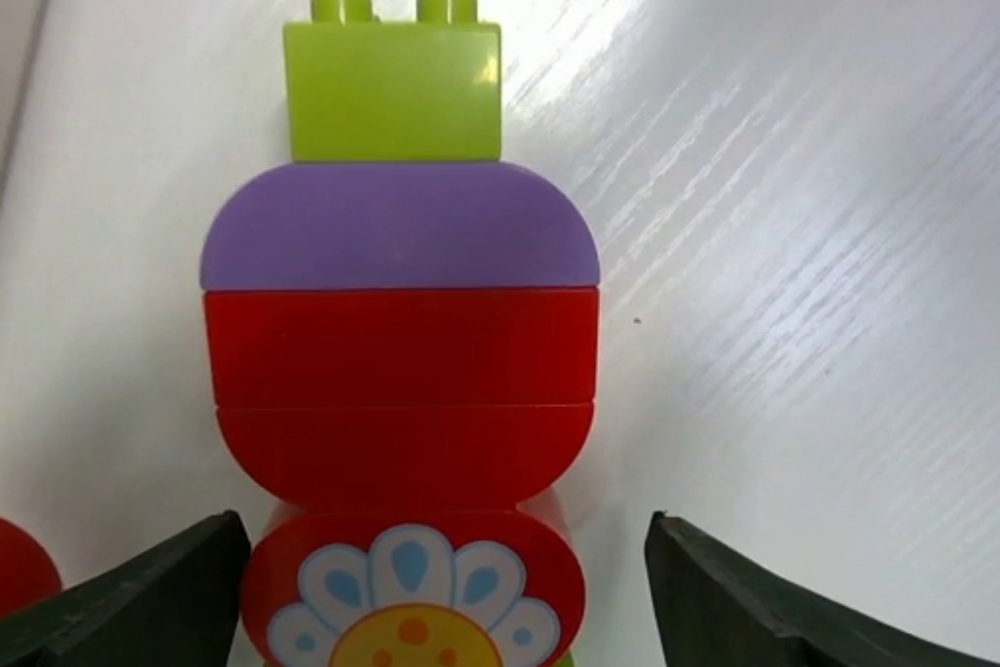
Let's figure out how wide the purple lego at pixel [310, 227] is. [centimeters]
2 centimeters
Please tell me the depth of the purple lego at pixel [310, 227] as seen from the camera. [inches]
5 inches
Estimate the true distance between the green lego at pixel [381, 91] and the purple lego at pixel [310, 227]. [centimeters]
2 centimeters
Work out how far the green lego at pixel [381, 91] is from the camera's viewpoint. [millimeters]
114 millimeters
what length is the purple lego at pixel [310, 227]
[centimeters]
6 centimeters
